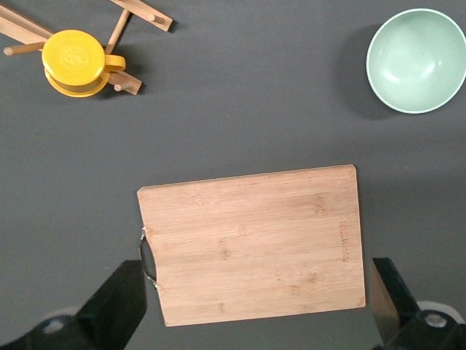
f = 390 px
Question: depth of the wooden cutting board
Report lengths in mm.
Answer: 599 mm

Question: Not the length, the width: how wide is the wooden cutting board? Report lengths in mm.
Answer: 324 mm

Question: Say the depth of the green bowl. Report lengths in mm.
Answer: 541 mm

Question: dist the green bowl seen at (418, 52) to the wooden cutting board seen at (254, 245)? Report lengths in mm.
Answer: 374 mm

